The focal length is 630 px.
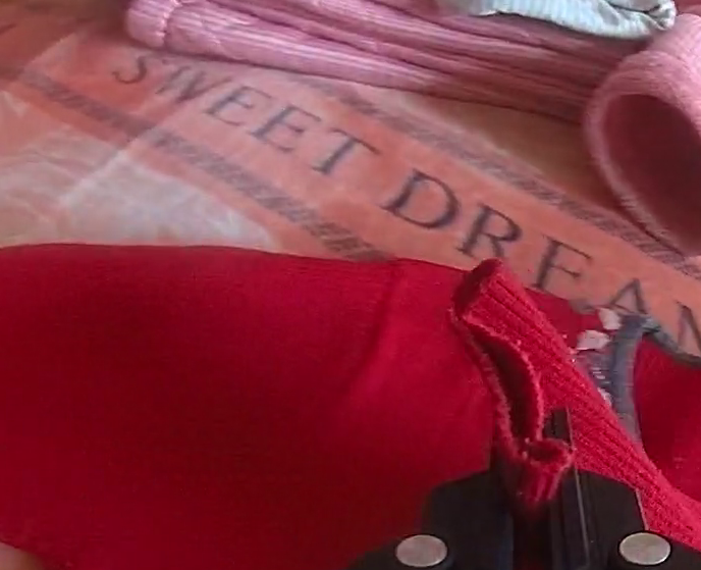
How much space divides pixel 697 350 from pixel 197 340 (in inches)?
9.06

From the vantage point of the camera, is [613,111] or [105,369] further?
[613,111]

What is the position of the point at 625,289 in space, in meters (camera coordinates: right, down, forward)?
(0.139, 0.003, 0.297)

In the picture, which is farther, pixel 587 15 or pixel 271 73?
pixel 271 73

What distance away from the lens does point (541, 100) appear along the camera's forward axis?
0.400 meters

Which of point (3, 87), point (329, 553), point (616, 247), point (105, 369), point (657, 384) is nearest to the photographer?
point (329, 553)

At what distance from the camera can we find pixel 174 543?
0.580 feet

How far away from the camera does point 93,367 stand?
22.1cm

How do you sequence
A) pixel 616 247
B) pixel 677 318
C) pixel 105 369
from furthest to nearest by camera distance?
1. pixel 616 247
2. pixel 677 318
3. pixel 105 369

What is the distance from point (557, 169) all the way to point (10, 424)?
0.325m

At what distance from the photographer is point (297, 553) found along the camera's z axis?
185 millimetres

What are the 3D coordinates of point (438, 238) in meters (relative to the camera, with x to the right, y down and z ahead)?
(0.043, -0.023, 0.307)

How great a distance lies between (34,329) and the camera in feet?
0.748

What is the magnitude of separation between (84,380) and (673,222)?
31.1 centimetres

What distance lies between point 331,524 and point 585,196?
249mm

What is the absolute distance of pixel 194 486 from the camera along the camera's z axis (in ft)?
0.634

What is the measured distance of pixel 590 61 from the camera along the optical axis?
1.211 feet

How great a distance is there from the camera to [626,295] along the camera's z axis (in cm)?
29.2

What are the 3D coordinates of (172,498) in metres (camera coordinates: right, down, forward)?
(-0.060, 0.067, 0.188)

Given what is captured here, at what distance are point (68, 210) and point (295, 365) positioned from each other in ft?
0.469

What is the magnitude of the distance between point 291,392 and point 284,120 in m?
0.182

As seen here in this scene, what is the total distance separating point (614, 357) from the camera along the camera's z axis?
0.257 metres

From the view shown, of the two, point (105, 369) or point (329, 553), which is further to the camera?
point (105, 369)
